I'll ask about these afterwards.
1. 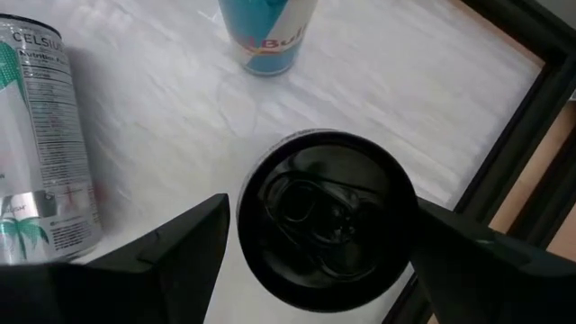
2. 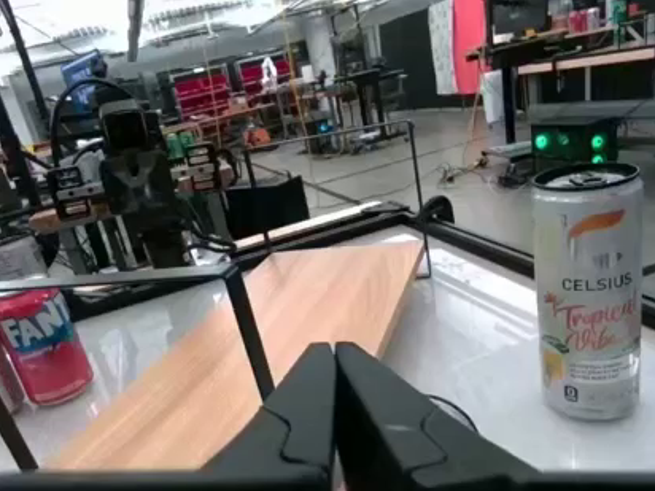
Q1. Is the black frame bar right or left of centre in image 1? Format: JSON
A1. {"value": "right"}

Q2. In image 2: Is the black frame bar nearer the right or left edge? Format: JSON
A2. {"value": "left"}

